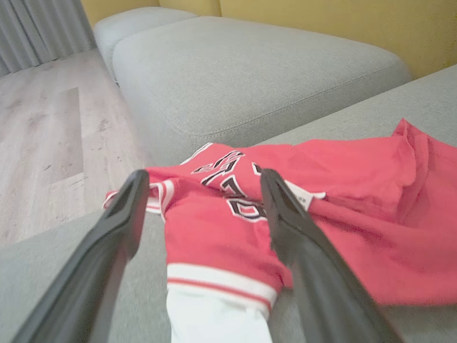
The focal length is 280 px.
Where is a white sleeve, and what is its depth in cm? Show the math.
Location: (216, 323)
Opposite edges: (169, 319), (266, 319)
Apparent size = 266 - 169 = 97 px
Real size ~ 6.3 cm
Depth = focal length * real size / apparent size = 280 * 6.3 / 97 = 18.2 cm
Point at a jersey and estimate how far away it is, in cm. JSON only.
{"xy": [382, 226], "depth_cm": 18.2}
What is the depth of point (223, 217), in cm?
23.2
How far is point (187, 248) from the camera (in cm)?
20.8
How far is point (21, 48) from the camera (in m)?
2.85
